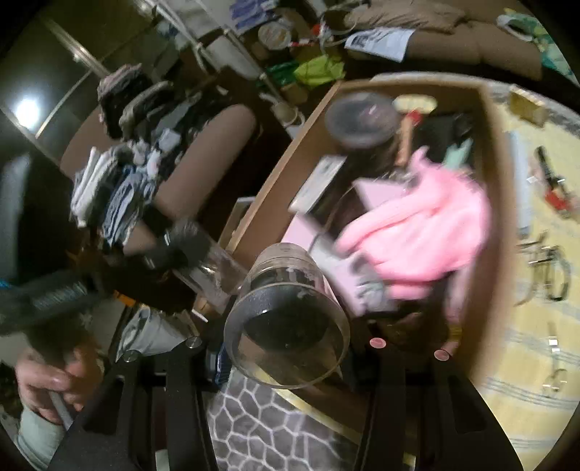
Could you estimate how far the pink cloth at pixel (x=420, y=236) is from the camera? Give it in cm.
10.2
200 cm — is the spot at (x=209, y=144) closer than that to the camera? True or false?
True
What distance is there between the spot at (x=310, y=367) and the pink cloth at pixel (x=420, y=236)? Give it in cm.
8.4
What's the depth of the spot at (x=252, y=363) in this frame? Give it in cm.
8.1
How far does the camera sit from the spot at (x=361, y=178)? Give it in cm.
25.3
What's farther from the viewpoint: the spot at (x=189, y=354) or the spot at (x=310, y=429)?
spot at (x=310, y=429)
